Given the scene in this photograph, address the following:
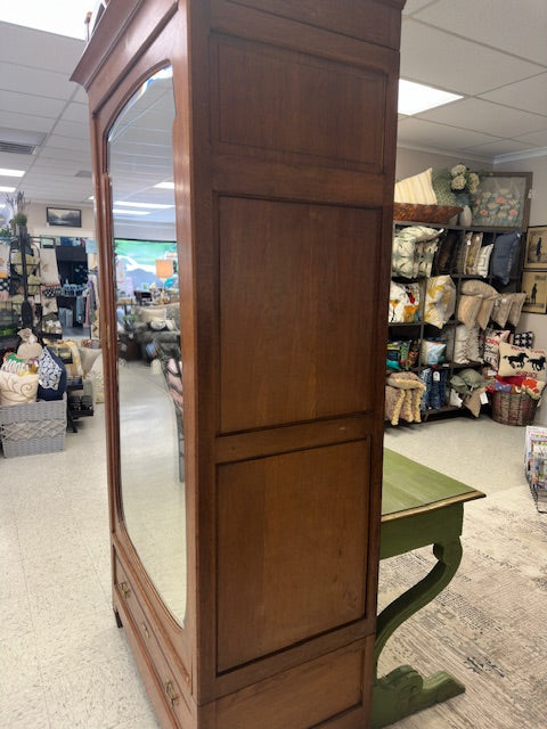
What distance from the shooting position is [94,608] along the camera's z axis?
2.41m

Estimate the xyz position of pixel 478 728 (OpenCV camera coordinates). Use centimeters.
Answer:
(73, 130, 182)

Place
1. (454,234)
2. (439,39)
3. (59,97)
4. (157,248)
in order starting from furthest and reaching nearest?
1. (454,234)
2. (59,97)
3. (439,39)
4. (157,248)

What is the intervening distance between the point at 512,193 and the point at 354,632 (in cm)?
536

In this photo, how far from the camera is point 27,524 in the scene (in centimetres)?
315

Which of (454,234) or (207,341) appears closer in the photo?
(207,341)

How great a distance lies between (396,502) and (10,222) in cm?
513

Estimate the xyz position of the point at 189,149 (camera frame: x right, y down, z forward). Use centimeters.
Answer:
(-17, -44, 105)

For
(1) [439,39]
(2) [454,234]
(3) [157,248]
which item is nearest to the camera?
(3) [157,248]

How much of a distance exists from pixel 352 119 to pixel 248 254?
1.41ft

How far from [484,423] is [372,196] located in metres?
4.79

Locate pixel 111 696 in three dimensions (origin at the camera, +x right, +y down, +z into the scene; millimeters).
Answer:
(-611, 1250, 1920)

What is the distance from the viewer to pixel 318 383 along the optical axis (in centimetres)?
131

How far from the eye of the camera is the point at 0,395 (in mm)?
4172

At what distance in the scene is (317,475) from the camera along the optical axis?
53.4 inches

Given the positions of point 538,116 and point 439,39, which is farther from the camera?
point 538,116

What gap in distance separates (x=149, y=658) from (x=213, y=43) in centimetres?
187

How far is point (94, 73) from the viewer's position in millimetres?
1719

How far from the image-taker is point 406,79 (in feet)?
11.8

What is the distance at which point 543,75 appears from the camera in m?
3.50

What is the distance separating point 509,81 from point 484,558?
3.22 meters

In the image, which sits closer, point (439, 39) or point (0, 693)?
point (0, 693)

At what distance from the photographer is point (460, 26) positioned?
9.39 feet
